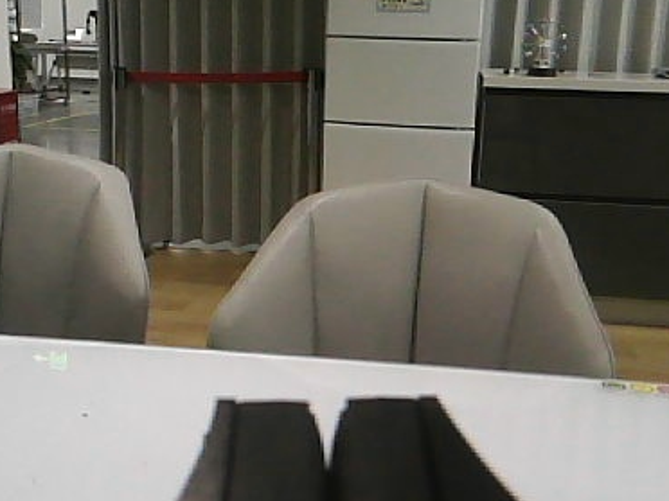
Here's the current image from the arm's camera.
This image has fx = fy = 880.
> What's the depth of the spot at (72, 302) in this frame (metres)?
1.257
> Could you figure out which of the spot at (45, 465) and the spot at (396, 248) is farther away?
spot at (396, 248)
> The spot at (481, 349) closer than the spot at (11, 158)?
yes
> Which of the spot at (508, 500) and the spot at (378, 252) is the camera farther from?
spot at (378, 252)
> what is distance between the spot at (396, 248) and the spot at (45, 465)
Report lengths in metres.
0.570
